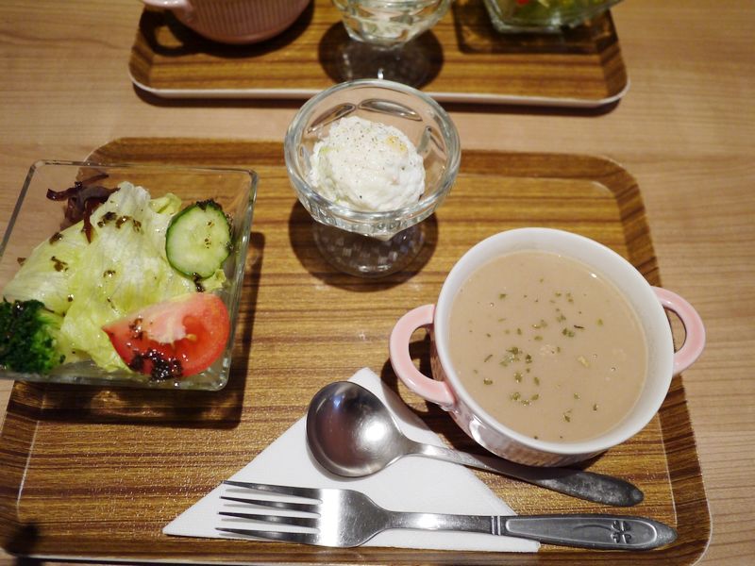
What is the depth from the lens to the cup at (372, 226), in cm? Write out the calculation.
Edges: (372, 79), (372, 276)
True size across the line of sight ≈ 10.2 cm
Size in pixels = 276 - 79 = 197 px
Focal length ≈ 610 px
Depth = focal length · true size / size in pixels = 610 · 10.2 / 197 = 31.6 cm
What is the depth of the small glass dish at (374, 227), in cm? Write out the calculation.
Edges: (372, 79), (372, 276)
True size across the line of sight ≈ 10.2 cm
Size in pixels = 276 - 79 = 197 px
Depth = focal length · true size / size in pixels = 610 · 10.2 / 197 = 31.6 cm
